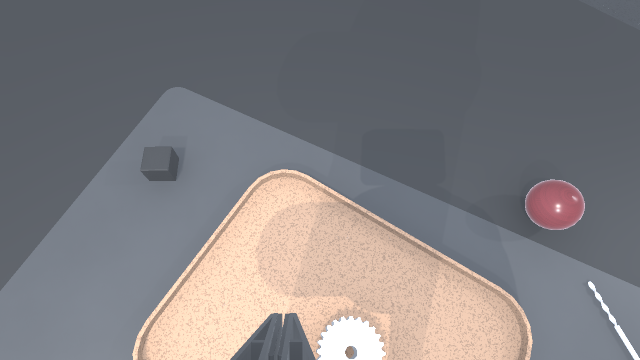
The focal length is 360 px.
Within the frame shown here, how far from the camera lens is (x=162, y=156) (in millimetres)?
286

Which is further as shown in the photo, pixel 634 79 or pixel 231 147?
pixel 634 79

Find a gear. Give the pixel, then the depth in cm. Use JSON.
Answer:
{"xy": [350, 337], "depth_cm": 23.9}

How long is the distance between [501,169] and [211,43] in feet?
0.987

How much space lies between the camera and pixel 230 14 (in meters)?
0.382

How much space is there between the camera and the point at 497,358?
10.02 inches

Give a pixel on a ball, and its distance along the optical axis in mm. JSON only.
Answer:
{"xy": [554, 204], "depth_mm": 271}

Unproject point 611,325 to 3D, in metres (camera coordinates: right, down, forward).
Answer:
(0.217, 0.108, 0.270)

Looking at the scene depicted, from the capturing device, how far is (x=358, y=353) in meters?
0.235

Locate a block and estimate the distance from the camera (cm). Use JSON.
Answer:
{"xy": [159, 164], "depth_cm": 28.3}

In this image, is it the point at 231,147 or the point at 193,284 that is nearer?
the point at 193,284

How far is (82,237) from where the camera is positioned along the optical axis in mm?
278

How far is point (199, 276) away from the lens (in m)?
0.267

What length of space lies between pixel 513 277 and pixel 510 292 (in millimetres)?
12

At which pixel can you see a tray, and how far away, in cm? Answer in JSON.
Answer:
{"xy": [326, 280], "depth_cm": 27.1}

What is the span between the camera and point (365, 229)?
0.289 meters

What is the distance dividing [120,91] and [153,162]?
0.332 ft

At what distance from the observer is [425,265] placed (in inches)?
10.98

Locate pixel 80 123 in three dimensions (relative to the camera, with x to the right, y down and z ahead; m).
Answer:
(-0.210, -0.050, 0.320)

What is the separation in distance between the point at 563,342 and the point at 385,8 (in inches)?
13.74
